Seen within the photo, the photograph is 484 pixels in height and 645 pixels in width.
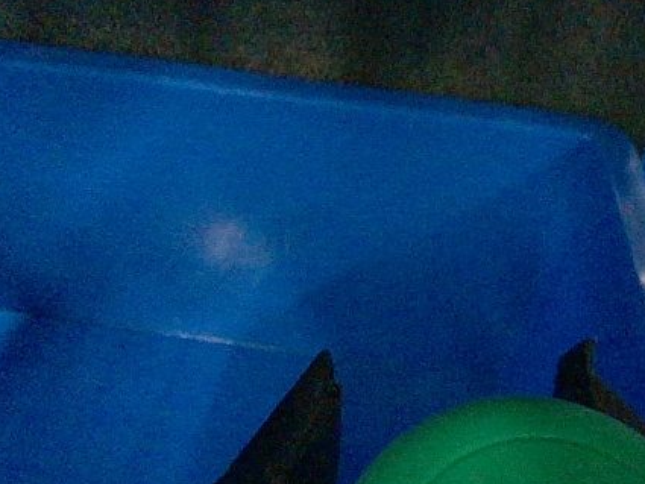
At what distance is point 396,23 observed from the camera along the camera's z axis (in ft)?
0.786

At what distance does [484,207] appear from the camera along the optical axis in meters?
0.259

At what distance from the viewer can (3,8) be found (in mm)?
272

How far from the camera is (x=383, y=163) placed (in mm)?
257

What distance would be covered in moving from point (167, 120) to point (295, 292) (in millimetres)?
108

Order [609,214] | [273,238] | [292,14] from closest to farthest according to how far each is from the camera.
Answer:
1. [609,214]
2. [292,14]
3. [273,238]

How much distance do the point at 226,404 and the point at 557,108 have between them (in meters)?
0.225

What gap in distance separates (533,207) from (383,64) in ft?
0.288

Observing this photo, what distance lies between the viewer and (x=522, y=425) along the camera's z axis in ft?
0.220

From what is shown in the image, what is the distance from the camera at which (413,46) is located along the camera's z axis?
244mm

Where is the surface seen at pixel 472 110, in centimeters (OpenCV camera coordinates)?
(6.1, -5.4, 24.1)

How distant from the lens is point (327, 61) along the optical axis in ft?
0.841

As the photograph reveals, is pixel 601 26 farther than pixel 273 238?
No

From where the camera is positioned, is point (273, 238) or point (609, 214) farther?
point (273, 238)

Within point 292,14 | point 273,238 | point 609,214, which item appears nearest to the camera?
point 609,214

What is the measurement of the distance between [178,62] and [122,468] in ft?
0.649

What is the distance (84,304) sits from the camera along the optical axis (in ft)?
1.189

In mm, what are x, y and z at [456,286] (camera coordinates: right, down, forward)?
(65, 21, 291)

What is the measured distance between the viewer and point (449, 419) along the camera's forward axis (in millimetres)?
72

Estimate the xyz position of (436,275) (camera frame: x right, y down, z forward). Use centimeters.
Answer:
(5.5, 1.6, 29.0)

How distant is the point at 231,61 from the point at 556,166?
0.144 meters

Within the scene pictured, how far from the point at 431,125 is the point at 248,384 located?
0.593 feet
